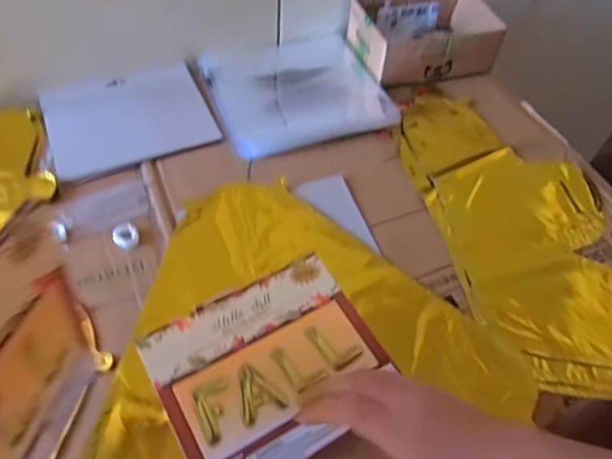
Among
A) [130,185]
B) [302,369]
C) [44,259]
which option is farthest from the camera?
[130,185]

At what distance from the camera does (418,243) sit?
0.583 m

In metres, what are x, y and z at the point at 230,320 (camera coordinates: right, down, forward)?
(-0.072, 0.086, 0.485)

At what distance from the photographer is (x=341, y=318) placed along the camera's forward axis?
0.496m

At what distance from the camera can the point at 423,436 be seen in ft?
1.018

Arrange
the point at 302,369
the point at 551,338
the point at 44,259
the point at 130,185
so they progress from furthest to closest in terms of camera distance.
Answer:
1. the point at 130,185
2. the point at 551,338
3. the point at 302,369
4. the point at 44,259

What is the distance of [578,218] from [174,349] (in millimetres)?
492

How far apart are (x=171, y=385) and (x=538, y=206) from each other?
1.535ft

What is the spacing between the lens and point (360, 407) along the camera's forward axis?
0.319m

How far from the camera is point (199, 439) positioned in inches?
16.58

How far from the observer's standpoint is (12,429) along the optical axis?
0.292m

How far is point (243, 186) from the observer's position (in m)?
0.586

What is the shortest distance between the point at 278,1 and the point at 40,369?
1.950 ft

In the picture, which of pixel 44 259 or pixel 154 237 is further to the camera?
pixel 154 237

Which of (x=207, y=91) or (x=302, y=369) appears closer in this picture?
(x=302, y=369)

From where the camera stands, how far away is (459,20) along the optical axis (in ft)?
2.637

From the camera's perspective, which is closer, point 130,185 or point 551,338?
point 551,338

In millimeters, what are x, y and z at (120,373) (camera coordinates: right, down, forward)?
(-168, 131, 463)

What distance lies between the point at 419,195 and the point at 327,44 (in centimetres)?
34.2

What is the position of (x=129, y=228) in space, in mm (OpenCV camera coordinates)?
(-187, -1, 540)

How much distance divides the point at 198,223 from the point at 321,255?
0.458 ft

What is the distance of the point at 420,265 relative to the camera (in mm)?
568

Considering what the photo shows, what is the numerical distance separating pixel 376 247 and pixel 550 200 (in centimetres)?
23.4
